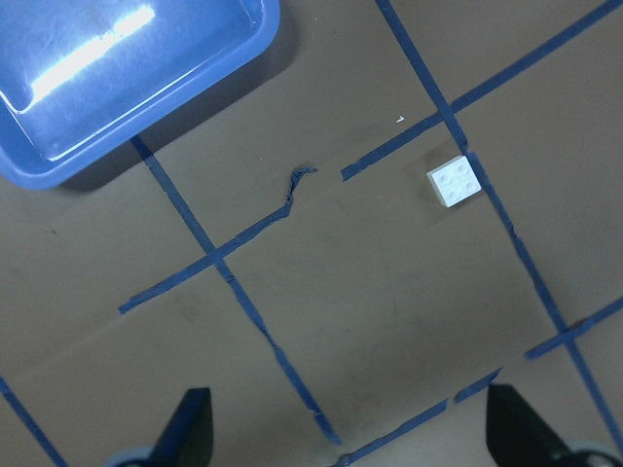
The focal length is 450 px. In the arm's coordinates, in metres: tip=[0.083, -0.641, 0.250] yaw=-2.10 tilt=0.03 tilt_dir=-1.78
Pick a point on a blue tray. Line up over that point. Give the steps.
Blue tray: pixel (93, 70)
Going straight down, the gripper lands at: (319, 269)
Offset right in the image ~ -0.186 m
Offset up in the image ~ 0.176 m
Image right, in the arm's axes = (cos(yaw), sin(yaw)) = (cos(-2.10), sin(-2.10)) = (-0.505, -0.863)
Image up, in the arm's axes = (-sin(yaw), cos(yaw)) = (0.863, -0.505)
Move = offset right * image right + offset up * image up = -0.186 * (-0.505, -0.863) + 0.176 * (0.863, -0.505) = (0.246, 0.072) m
Target = tip + move = (0.083, -0.641) + (0.246, 0.072) = (0.329, -0.569) m
Distance to move = sqrt(0.246**2 + 0.072**2) = 0.256 m
Lined up before moving (within 0.02 m)? 0.256 >= 0.02, so no
